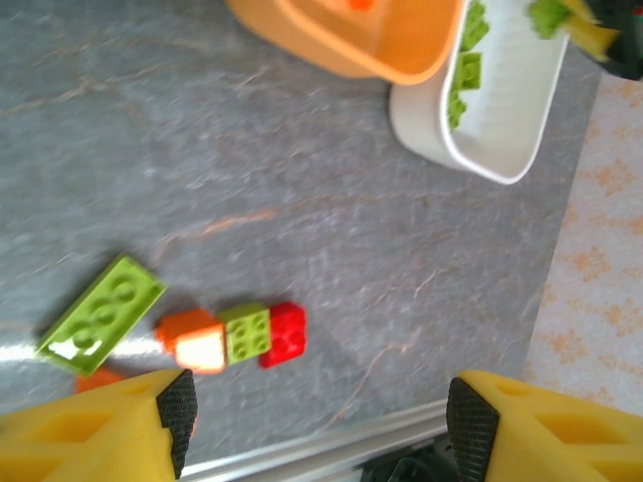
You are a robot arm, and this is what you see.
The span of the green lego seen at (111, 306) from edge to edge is 33mm.
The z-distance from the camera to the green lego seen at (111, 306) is 219mm.
